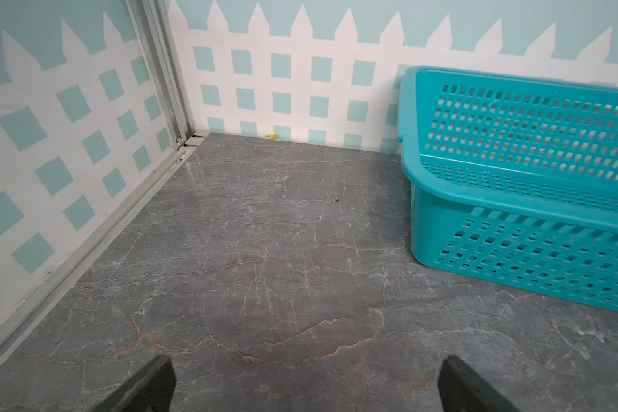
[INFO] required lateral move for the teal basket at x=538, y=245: right
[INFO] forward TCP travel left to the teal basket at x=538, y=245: 0.10 metres
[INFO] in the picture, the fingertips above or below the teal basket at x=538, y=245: below
